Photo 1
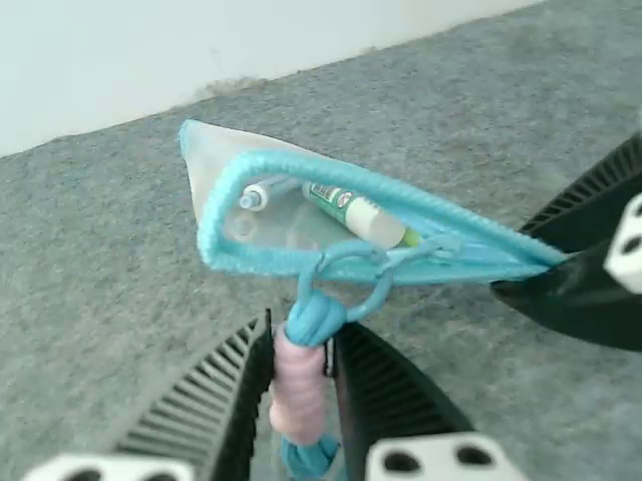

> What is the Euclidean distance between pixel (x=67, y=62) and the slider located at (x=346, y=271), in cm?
38
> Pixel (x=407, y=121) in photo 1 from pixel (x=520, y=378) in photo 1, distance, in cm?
22
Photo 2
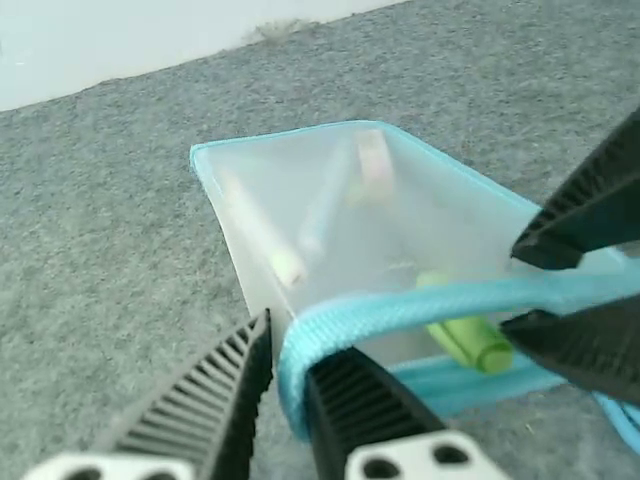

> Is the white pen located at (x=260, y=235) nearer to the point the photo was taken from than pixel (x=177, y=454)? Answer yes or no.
no
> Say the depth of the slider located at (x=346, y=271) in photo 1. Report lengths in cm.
12
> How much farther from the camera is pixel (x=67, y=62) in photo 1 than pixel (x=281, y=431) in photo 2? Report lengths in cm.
20
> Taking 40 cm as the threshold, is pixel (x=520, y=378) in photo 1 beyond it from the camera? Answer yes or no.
no
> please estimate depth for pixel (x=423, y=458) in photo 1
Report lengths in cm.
7
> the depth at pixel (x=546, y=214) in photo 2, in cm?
12
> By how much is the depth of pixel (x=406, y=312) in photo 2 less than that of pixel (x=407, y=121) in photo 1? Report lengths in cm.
26
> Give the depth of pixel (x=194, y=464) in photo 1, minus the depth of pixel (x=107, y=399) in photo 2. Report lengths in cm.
-14
